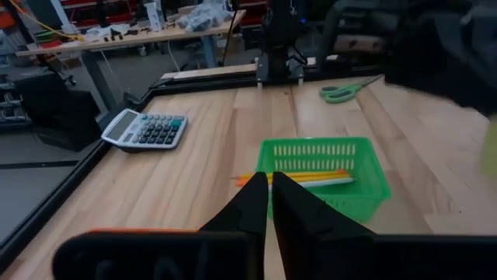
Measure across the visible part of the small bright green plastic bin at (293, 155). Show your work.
Real span ≈ 15.9 cm
Edges: (281, 139), (391, 194)
Span in pixels = √((391 - 281)² + (194 - 139)²) = 123 px
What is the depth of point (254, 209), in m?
0.071
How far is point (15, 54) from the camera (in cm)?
212.8
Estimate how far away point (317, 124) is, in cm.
49.8
